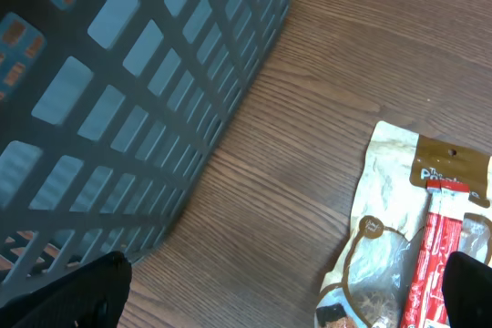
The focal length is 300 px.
> What distance is the snack bag at column 411, row 159 from the robot's fingertips?
A. 23.7 cm
B. 49.5 cm
C. 103.2 cm
A
> tcp to the red stick packet at column 425, row 311 along the approach axis, how far
A. 13.4 cm
B. 30.9 cm
C. 8.8 cm
D. 20.3 cm
C
> From the camera's perspective on the wrist, up or down to point at the red stick packet at column 425, row 311?
A. down
B. up
A
> The red stick packet at column 425, row 311 sideways from the fingers: how far?
A. 11.4 cm to the left
B. 11.4 cm to the right
B
